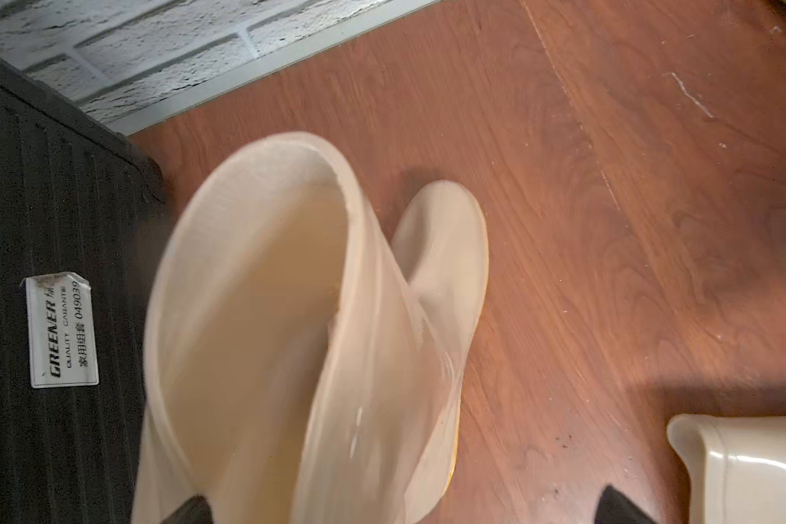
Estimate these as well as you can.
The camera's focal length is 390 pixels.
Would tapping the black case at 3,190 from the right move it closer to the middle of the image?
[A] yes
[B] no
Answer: B
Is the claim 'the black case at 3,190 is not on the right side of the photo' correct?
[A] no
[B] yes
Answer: B
